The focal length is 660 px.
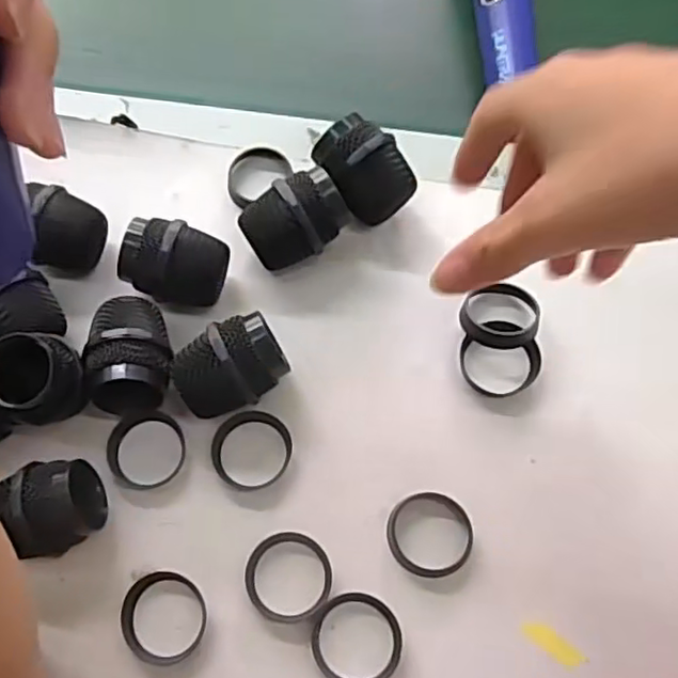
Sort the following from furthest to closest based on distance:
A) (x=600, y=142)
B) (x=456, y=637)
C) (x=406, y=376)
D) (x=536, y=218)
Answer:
(x=406, y=376), (x=456, y=637), (x=536, y=218), (x=600, y=142)

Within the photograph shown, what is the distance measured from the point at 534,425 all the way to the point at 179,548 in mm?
205

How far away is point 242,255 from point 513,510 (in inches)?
8.55

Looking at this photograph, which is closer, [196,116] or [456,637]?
[456,637]

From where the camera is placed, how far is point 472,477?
36.4 cm

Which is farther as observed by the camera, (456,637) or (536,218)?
(456,637)

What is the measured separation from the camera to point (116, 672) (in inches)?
12.44

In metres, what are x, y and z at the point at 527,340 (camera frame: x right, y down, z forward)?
(0.104, 0.003, 0.384)

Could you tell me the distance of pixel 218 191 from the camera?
1.427ft

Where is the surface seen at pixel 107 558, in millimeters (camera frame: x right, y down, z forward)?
(-126, 120, 342)

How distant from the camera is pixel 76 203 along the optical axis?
393 millimetres

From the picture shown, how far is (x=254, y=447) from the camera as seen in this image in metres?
0.368

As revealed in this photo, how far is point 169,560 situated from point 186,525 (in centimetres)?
2.0

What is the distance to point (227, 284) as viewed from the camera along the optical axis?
0.406m

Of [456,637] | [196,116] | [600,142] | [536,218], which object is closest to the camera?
[600,142]

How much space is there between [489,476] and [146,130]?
31.5cm

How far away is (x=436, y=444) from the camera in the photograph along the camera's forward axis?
37.2 cm

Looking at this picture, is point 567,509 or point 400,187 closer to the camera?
point 567,509

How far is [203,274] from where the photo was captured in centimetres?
38.0

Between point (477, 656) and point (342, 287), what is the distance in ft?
0.716

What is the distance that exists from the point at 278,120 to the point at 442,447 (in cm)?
25.1

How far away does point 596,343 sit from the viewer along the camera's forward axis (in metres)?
0.393

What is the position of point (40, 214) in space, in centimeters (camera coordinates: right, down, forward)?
(-17.3, -7.1, 37.1)
